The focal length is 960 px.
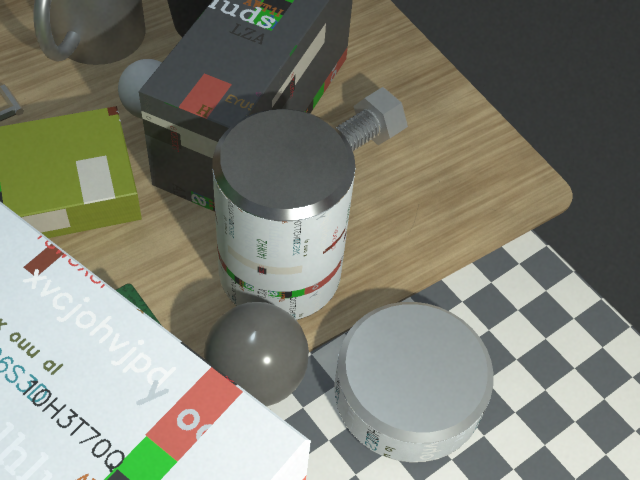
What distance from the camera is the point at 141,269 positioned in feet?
1.90

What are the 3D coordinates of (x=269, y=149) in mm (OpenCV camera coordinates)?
(-26, -47, 496)

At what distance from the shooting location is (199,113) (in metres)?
0.54

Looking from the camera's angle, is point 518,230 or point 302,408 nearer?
point 302,408

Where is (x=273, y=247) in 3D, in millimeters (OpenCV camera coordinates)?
(-24, 4, 496)

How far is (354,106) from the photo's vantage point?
2.108 ft

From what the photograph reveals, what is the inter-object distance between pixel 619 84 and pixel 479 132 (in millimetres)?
1358

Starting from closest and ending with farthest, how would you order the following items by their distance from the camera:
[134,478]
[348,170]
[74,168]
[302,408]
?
[134,478] → [348,170] → [302,408] → [74,168]

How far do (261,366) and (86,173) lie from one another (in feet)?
0.59

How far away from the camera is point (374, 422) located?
1.637 ft

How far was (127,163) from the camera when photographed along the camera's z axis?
1.934 ft

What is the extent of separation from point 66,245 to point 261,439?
404mm

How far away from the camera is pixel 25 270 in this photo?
232 mm

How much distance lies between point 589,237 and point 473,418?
4.101ft

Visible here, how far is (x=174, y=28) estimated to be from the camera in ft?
2.29

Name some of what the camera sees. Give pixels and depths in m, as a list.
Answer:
- box [236,81]: 0.551 m

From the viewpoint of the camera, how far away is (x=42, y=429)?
0.686 feet
